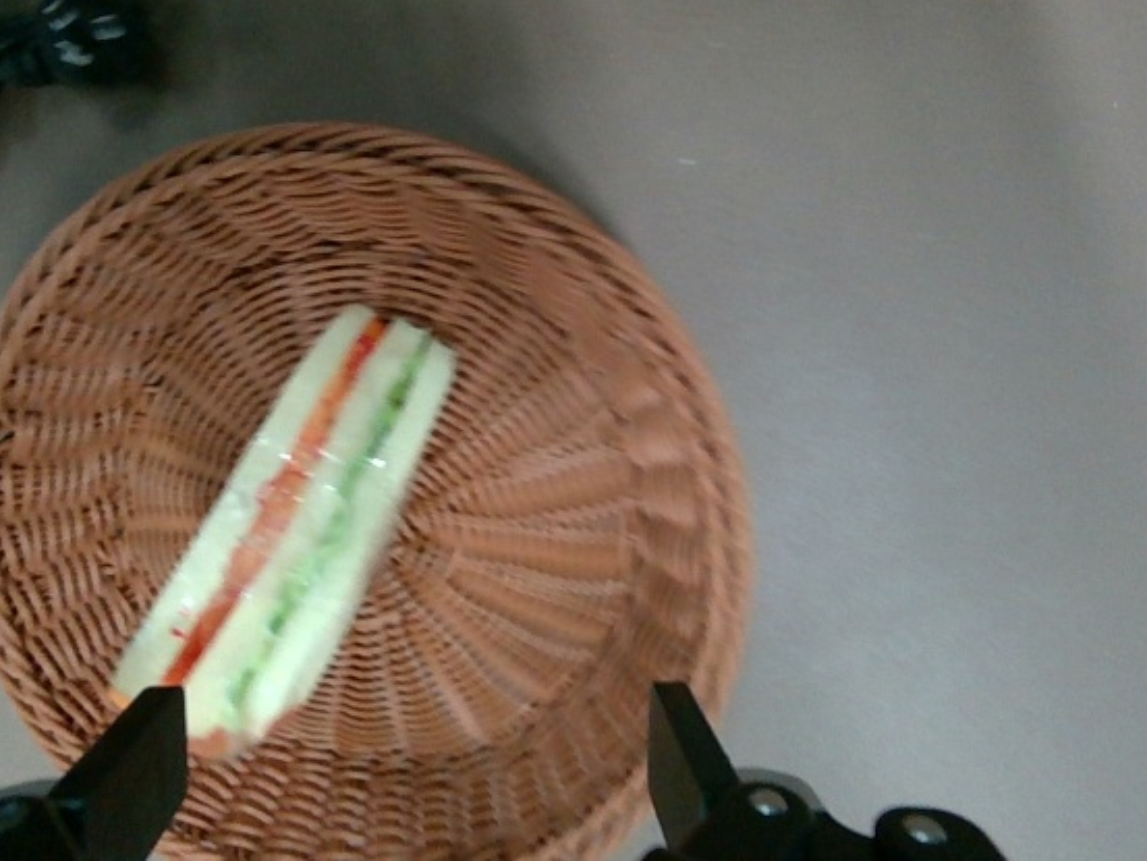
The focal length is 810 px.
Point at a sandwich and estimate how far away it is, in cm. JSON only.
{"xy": [308, 517], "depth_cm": 27.0}
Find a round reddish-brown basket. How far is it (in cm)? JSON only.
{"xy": [670, 469], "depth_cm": 29.4}
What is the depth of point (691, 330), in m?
0.314
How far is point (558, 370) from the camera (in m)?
0.311
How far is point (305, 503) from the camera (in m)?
0.271
